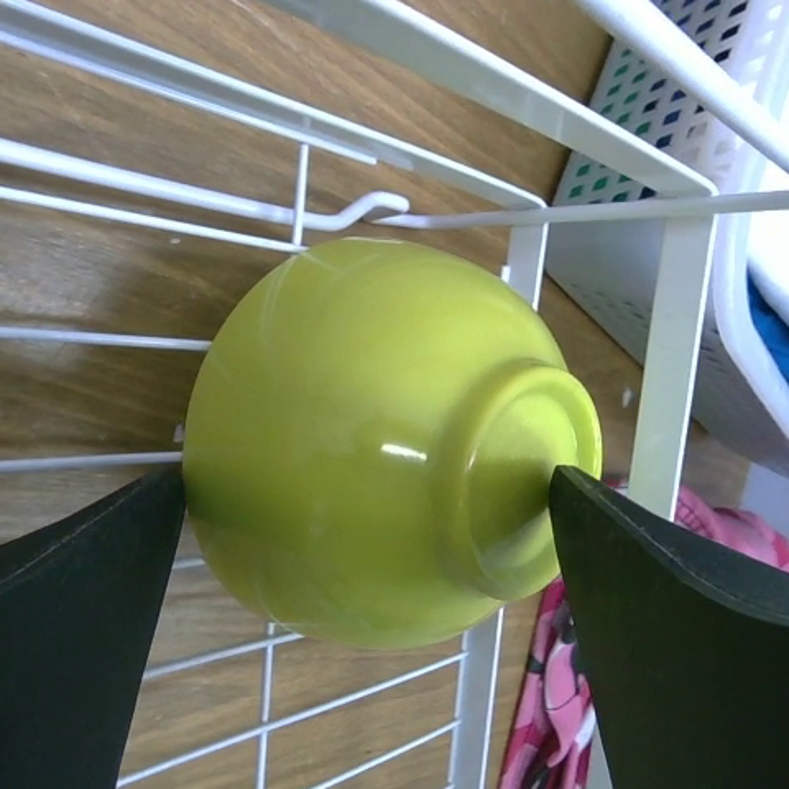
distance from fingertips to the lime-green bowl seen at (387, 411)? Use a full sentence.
From the fingertips, the distance to the lime-green bowl seen at (387, 411) comes to 3.1 centimeters.
